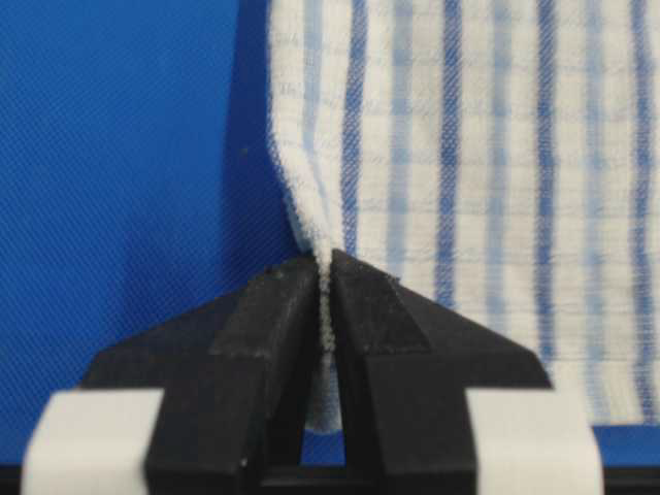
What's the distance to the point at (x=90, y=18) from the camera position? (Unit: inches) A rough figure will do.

7

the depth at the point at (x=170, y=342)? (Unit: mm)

95

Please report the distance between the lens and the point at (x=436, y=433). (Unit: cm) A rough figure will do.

7

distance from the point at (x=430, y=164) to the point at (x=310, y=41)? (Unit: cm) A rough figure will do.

5

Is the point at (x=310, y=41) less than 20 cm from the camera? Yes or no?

yes

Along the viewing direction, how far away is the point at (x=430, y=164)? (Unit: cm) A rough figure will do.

18

